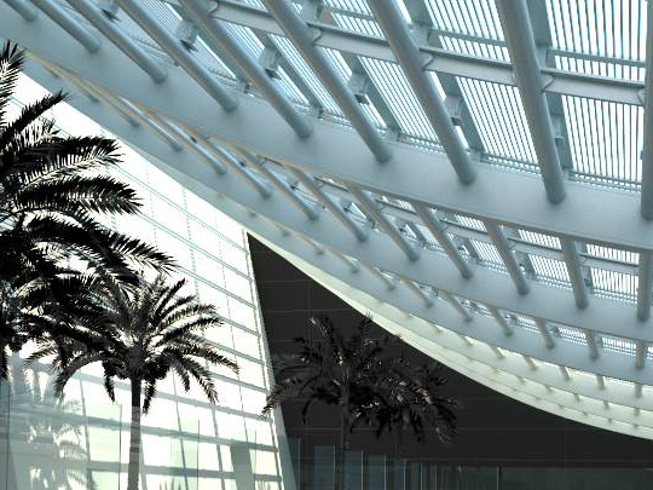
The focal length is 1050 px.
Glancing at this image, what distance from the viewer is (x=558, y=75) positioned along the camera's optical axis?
8.38m

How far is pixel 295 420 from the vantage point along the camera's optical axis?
43510mm

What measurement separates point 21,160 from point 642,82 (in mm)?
7769

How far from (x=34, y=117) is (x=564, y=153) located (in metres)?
7.34

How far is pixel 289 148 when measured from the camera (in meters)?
12.1

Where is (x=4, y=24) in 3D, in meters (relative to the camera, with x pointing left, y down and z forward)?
(3.86, -2.56, 13.53)

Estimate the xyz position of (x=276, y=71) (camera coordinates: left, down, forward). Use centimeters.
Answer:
(48, -162, 1074)

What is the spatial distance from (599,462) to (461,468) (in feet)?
17.5

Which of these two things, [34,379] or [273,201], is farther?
[34,379]

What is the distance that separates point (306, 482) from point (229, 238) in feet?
69.2

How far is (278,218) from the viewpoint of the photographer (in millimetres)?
18602

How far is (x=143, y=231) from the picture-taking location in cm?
3494

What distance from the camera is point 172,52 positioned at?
1094cm

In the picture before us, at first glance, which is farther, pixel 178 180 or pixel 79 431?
pixel 178 180

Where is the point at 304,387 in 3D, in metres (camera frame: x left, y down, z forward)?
(0.64, 4.02, 29.90)

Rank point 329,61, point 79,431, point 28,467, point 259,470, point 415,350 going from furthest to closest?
point 415,350
point 259,470
point 79,431
point 28,467
point 329,61

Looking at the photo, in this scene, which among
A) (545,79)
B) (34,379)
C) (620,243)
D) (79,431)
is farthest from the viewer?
(34,379)

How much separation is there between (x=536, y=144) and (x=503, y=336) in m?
14.1

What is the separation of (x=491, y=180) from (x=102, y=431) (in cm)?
660

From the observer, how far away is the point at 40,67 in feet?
67.6

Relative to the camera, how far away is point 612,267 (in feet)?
45.7

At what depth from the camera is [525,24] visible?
7.31 meters
